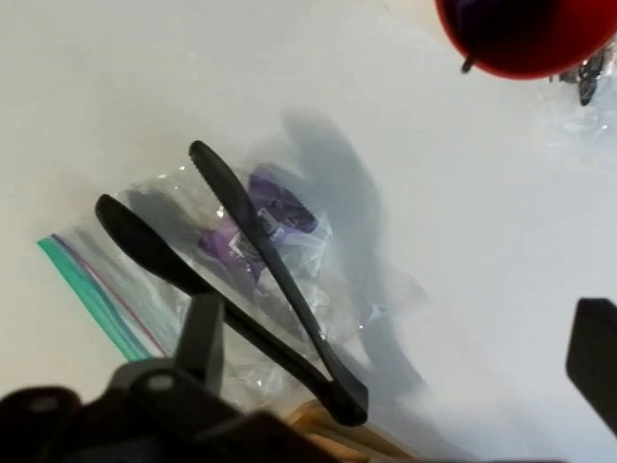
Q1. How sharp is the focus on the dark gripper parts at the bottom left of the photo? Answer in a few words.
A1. Blurry and out of focus

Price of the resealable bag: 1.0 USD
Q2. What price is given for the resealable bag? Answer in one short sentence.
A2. The resealable bag is priced at 1.0 USD.

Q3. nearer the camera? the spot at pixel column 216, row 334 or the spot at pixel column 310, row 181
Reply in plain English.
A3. Looks like the spot at pixel column 216, row 334.

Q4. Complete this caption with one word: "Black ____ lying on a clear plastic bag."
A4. tongs

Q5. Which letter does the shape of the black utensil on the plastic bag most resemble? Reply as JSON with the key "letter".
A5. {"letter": "V"}

